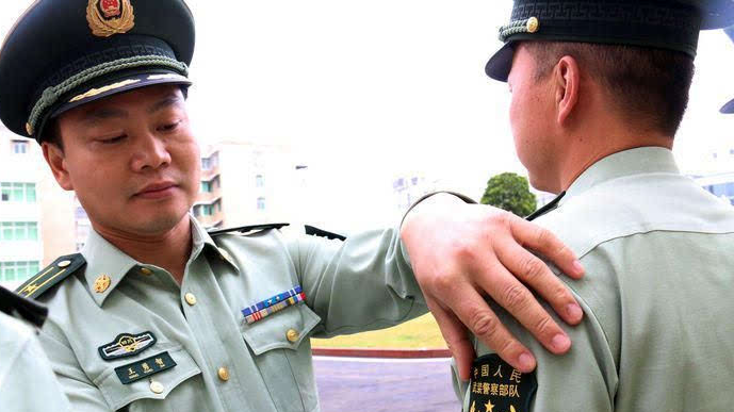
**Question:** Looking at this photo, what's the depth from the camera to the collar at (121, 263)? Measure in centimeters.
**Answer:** 102.6 centimeters.

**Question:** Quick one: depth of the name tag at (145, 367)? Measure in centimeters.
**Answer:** 98.1 centimeters.

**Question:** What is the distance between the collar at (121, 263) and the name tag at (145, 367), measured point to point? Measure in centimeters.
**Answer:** 12.6 centimeters.

